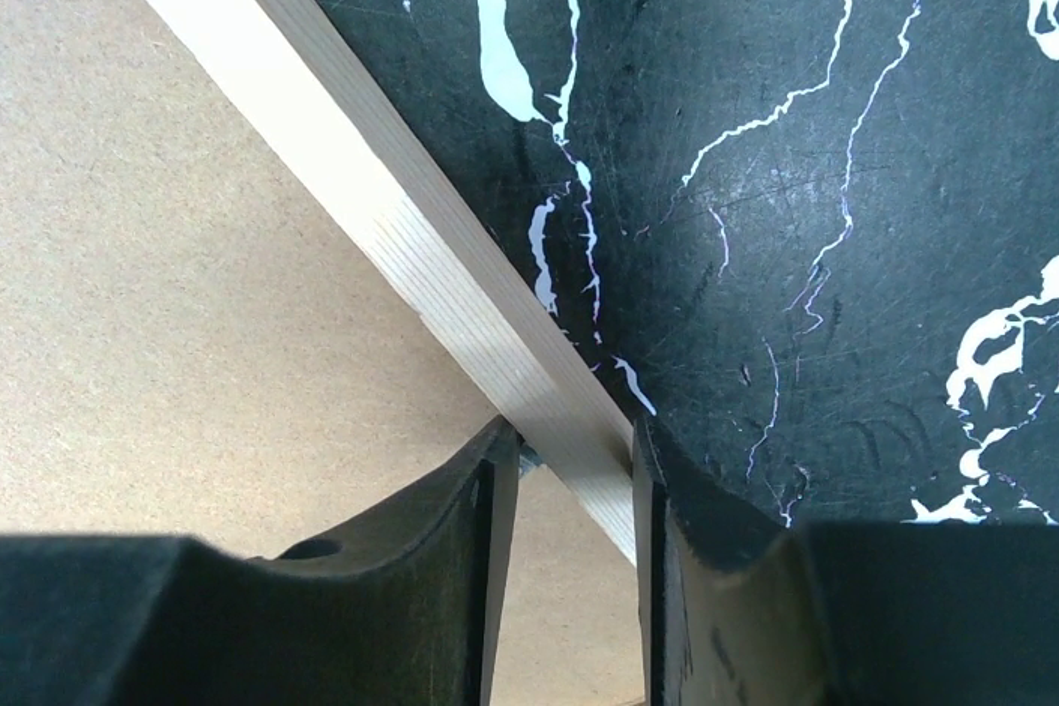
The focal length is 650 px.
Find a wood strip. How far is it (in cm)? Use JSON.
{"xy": [259, 36], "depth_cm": 10.1}
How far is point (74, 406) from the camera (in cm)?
14.9
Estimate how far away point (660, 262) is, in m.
0.140
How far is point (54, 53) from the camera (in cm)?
11.1
